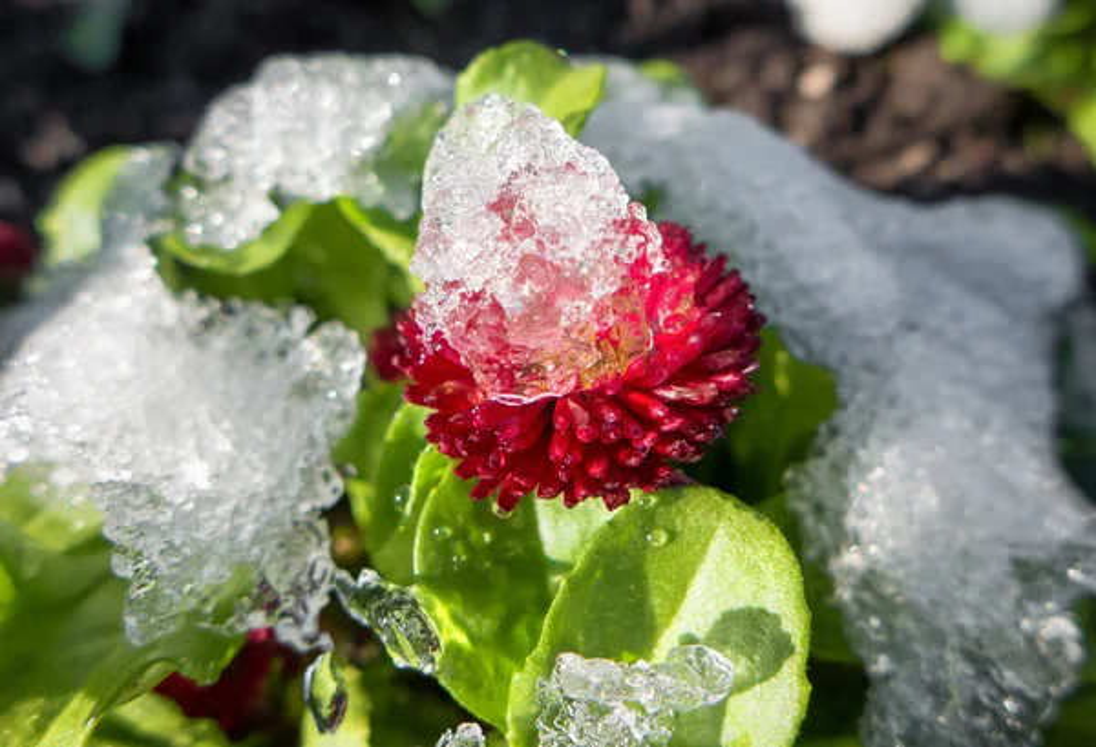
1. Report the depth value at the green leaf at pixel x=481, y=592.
It's roughly 0.148 m from the lens.
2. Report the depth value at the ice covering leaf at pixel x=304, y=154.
It's roughly 0.178 m from the lens.
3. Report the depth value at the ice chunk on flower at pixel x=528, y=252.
It's roughly 0.132 m from the lens.
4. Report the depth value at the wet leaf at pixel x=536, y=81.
It's roughly 0.166 m from the lens.
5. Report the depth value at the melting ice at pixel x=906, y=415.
It's roughly 0.169 m from the lens.
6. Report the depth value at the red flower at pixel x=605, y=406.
It's roughly 0.135 m from the lens.
